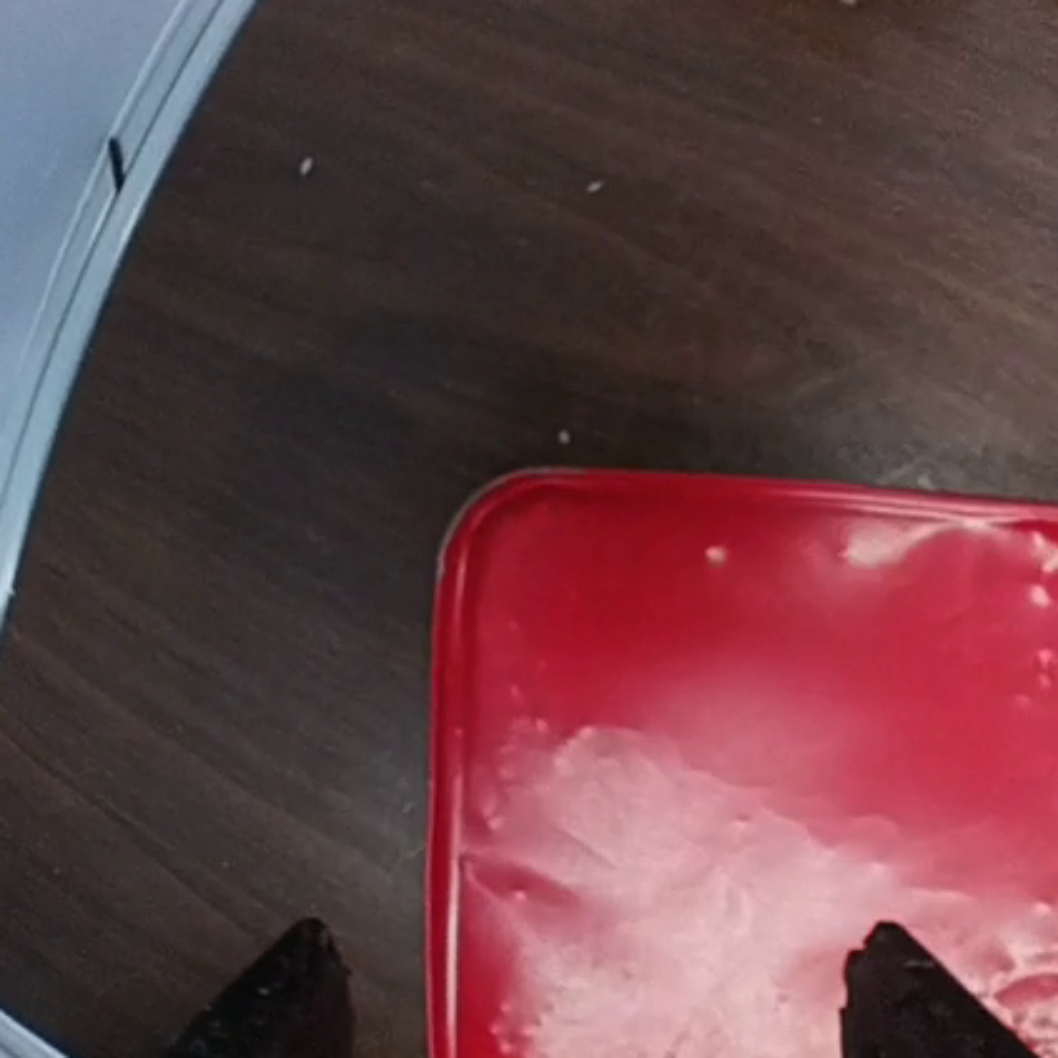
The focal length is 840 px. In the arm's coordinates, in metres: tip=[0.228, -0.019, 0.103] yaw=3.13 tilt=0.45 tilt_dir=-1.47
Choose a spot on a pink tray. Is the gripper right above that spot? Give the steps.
Pink tray: at (753, 720)
Where the gripper would land: (620, 781)
Gap right in the image ≈ 0.030 m
Gap up in the image ≈ 0.014 m
Image right, in the arm's axes = (cos(yaw), sin(yaw)) = (cos(3.13), sin(3.13)) = (-1.000, 0.012)
Image up, in the arm's axes = (-sin(yaw), cos(yaw)) = (-0.012, -1.000)
Move = gap right × image right + gap up × image up = 0.030 × (-1.000, 0.012) + 0.014 × (-0.012, -1.000) = (-0.030, -0.014) m
Goal = tip + move = (0.228, -0.019) + (-0.030, -0.014) = (0.198, -0.033) m
Distance to move = √((-0.030)² + (-0.014)²) = 0.033 m
Lined up (within 0.02 m)? 0.033 ≥ 0.02, so no
